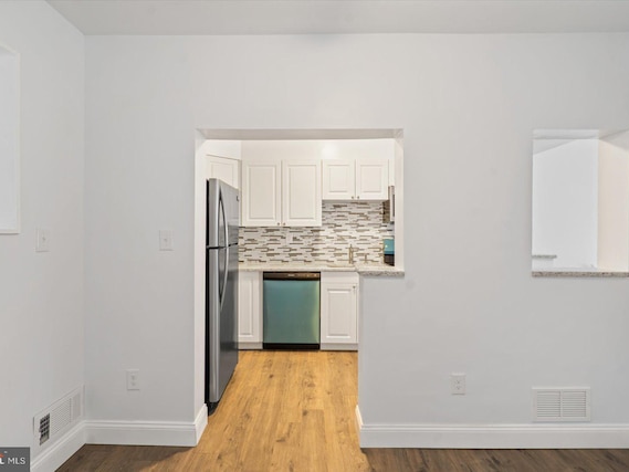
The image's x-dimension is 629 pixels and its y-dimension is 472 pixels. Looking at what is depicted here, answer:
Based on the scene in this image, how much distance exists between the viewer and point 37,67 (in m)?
2.26

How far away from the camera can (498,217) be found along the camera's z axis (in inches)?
108

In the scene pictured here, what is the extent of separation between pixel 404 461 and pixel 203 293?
1.61 meters

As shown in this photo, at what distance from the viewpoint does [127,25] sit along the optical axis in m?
2.59

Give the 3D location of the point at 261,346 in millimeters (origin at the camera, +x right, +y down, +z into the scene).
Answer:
(-581, 1210, 4823)

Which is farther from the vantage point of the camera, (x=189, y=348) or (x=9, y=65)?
(x=189, y=348)

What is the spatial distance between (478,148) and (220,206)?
1752mm

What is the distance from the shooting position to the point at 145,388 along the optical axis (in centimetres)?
273

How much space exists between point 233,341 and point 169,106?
2.05 meters

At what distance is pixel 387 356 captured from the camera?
8.96 feet

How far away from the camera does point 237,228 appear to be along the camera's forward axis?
399cm

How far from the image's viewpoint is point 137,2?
91.8 inches

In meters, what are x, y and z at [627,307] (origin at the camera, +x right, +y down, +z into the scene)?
(1.91, 0.44, 2.74)

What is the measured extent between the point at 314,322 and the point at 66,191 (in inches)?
115

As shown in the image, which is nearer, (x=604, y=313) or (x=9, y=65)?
(x=9, y=65)

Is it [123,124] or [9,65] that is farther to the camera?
[123,124]

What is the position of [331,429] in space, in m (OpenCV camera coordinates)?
(0.11, 1.28, 2.92)

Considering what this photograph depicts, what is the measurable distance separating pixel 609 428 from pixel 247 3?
128 inches

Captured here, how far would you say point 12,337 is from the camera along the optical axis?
2074 millimetres

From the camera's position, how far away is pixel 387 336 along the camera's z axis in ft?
8.96

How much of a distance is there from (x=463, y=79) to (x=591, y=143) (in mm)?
2099
